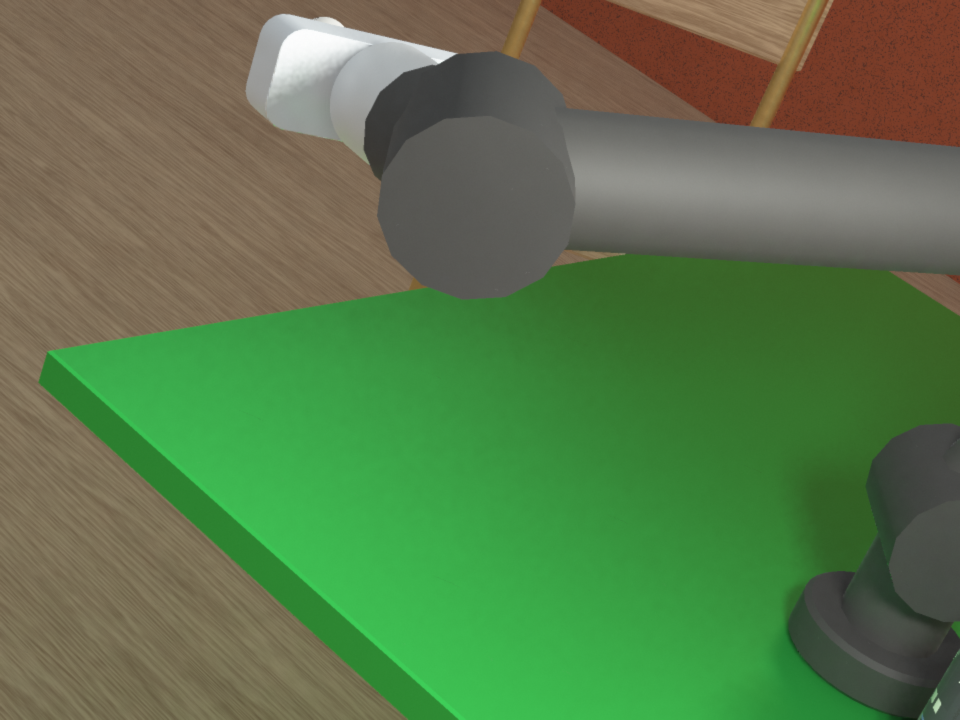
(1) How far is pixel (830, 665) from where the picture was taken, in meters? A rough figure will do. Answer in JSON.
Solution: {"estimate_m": 1.3}
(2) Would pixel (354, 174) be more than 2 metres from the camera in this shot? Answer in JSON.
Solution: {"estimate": true}
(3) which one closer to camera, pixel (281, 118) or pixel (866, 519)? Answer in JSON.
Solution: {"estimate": "pixel (281, 118)"}
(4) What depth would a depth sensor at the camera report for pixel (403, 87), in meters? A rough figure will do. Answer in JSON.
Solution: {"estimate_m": 1.0}
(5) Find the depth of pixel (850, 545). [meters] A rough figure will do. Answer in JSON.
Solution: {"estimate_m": 1.5}
